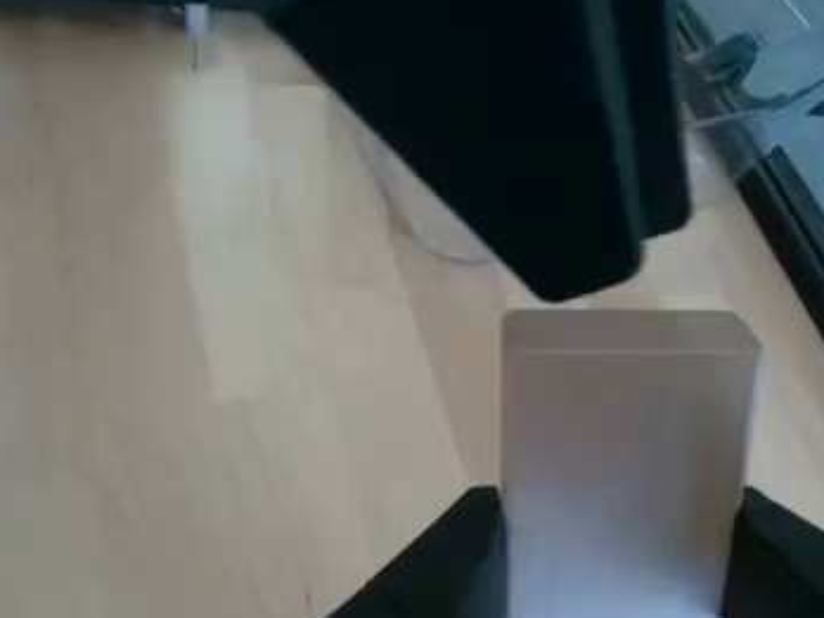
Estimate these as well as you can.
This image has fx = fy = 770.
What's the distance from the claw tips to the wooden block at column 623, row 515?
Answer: 13 millimetres
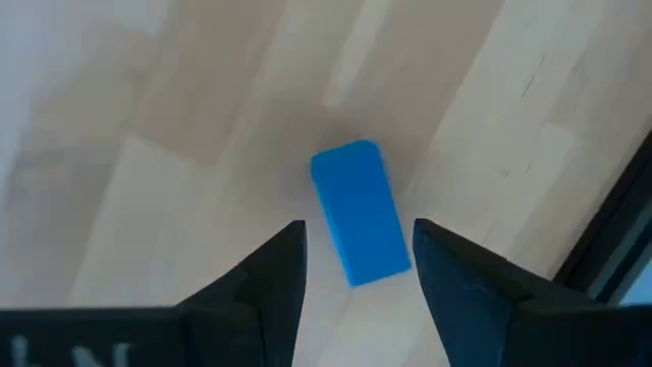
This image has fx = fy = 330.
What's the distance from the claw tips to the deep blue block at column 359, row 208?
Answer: 38 millimetres
